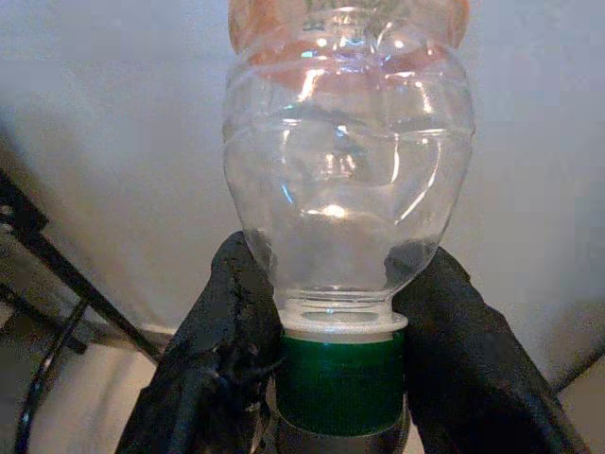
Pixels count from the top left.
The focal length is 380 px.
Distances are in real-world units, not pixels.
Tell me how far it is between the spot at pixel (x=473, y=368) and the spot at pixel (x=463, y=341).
About 4 millimeters.
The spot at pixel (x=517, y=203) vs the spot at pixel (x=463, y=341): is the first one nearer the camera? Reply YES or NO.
NO.
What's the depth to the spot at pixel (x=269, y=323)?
About 68 millimeters.
